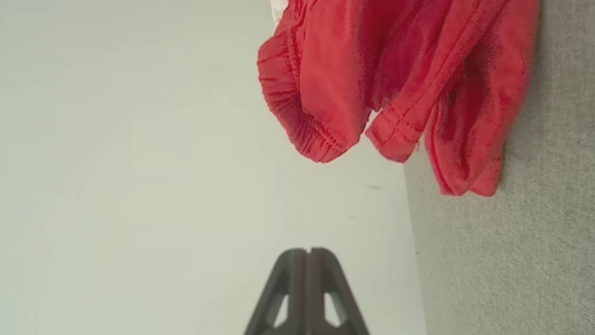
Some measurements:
nearer item, the surface at 102,83 vs the surface at 327,46: surface at 327,46
the surface at 197,243 depth (from camera) (meters): 0.592
the surface at 197,243 distance from the surface at 41,219 (meters): 0.176
depth to the surface at 171,100 (meters): 0.534
the surface at 41,219 camera range (meters): 0.573
the surface at 17,126 distance to camera (meters): 0.536
estimated depth of the surface at 204,43 (meters): 0.517
the surface at 327,46 to the surface at 171,100 straight line (meters): 0.354
